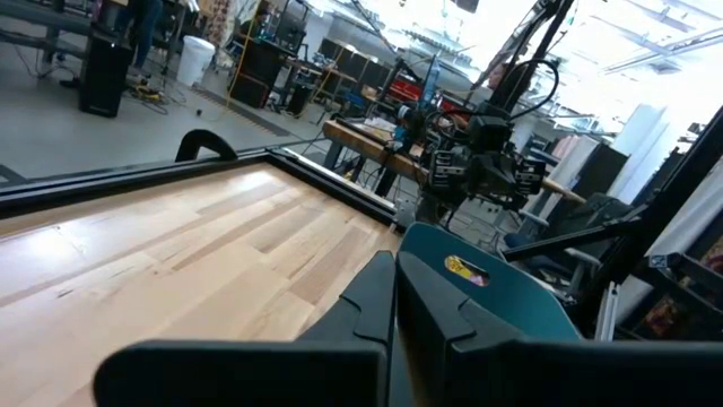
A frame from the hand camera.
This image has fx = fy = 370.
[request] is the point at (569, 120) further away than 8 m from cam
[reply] no
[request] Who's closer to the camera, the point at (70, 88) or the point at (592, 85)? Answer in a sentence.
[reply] The point at (70, 88) is closer to the camera.
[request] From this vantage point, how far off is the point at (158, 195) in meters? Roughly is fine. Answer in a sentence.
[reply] It's about 0.5 m away.
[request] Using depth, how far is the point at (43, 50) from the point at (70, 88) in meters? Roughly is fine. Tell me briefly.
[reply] Around 0.3 m, point to point.
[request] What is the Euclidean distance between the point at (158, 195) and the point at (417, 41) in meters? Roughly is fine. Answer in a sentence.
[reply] That's roughly 5.4 m.
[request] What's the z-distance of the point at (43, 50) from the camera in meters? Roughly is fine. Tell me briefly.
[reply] 3.0 m or so.
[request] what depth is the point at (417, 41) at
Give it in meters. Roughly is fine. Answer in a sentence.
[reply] The point at (417, 41) sits about 5.2 m away.
